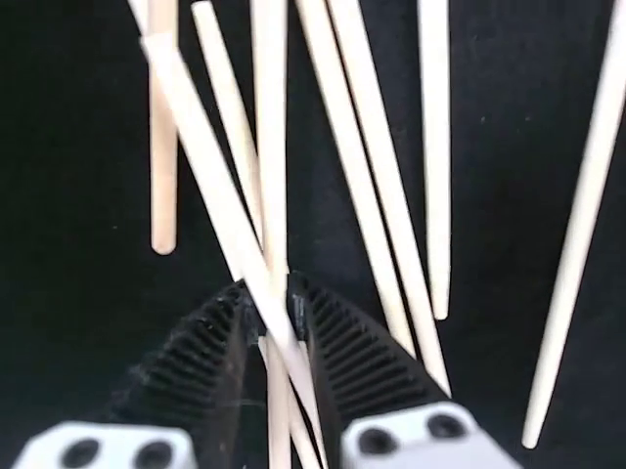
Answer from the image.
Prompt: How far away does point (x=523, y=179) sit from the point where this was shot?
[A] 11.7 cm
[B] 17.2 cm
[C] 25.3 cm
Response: [A]

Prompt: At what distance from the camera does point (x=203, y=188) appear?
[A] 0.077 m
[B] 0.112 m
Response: [B]

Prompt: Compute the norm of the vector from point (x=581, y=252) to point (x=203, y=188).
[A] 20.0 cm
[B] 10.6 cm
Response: [B]

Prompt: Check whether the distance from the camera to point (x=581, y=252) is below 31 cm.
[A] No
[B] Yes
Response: [B]

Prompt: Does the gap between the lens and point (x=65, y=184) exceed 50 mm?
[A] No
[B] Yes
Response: [B]

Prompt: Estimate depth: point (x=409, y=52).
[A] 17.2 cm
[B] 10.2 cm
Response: [B]

